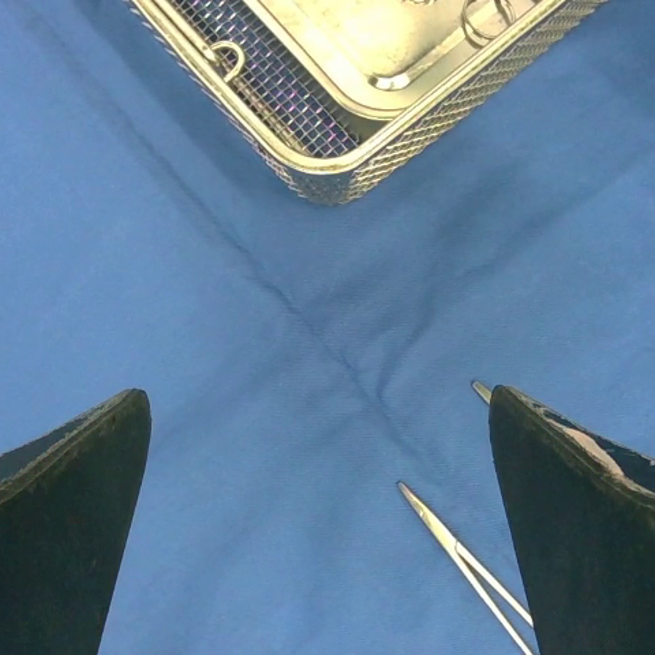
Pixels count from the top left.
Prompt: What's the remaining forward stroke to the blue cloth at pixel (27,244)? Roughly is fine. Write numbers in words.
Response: Six inches.

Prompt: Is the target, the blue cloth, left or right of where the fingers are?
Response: Left.

